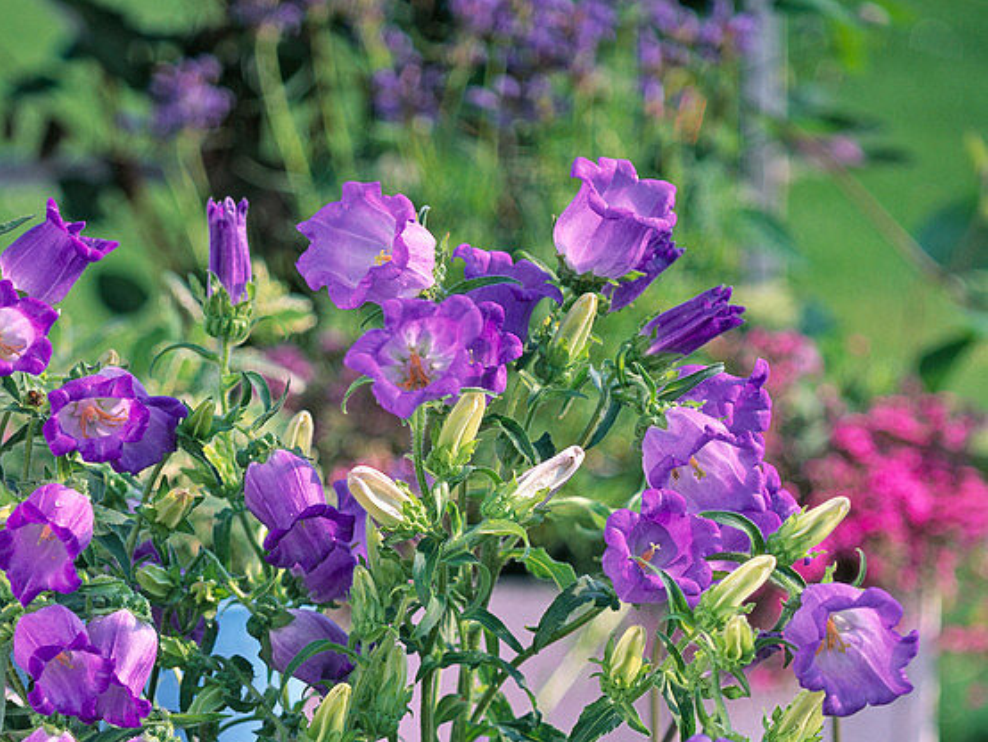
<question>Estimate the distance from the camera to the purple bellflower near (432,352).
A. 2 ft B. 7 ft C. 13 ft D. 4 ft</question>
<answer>D. 4 ft</answer>
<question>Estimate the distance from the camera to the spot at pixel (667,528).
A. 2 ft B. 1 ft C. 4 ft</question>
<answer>C. 4 ft</answer>
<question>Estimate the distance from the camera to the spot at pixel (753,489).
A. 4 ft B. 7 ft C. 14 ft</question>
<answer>A. 4 ft</answer>
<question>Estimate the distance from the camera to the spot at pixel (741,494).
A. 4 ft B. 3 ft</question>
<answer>A. 4 ft</answer>
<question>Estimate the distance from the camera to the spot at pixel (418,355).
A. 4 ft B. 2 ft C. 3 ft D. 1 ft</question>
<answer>A. 4 ft</answer>
